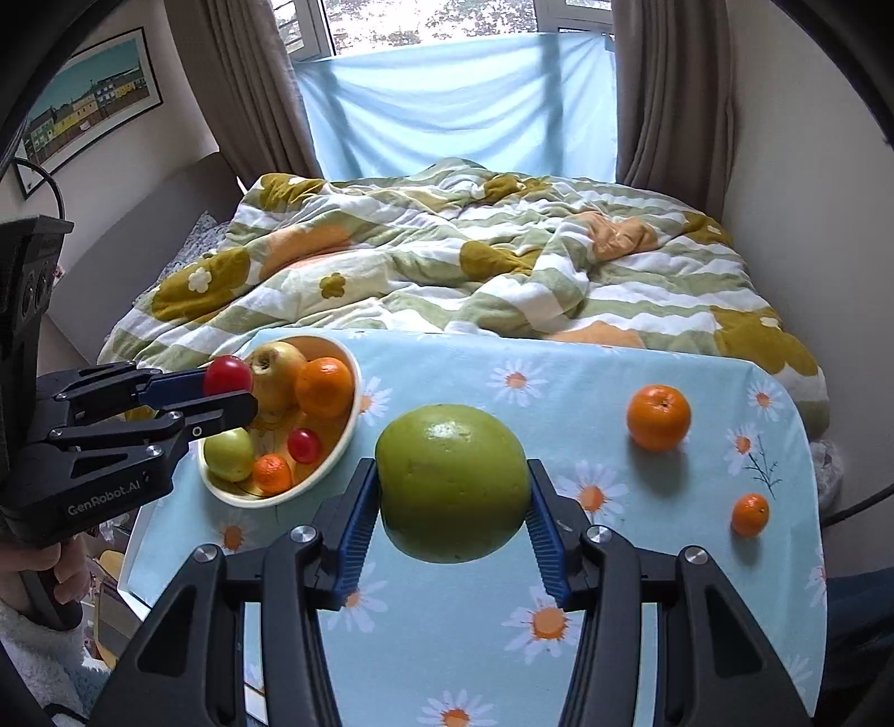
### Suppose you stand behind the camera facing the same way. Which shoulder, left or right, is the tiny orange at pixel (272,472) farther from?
Right.

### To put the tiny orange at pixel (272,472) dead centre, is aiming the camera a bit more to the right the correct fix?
No.

